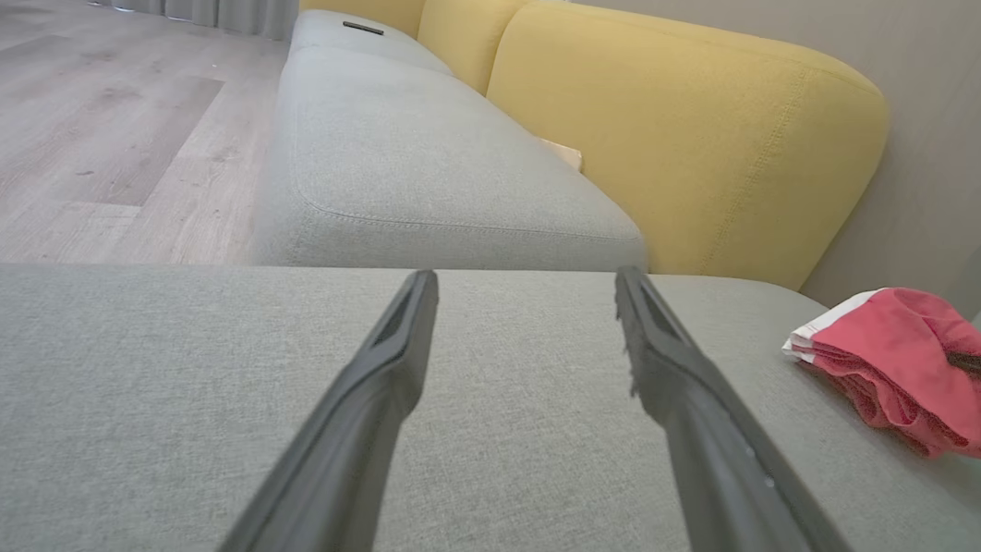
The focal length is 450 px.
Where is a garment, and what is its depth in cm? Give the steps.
Location: (893, 352)
Endpoints: (887, 429), (969, 323)
Span in pixels = sqrt((969 - 887)^2 + (429 - 323)^2) = 134 px
Real span ≈ 9.8 cm
Depth = focal length * real span / span in pixels = 450 * 9.8 / 134 = 32.9 cm
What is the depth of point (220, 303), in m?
0.275
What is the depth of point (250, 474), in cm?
18.2
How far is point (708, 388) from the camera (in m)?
0.070
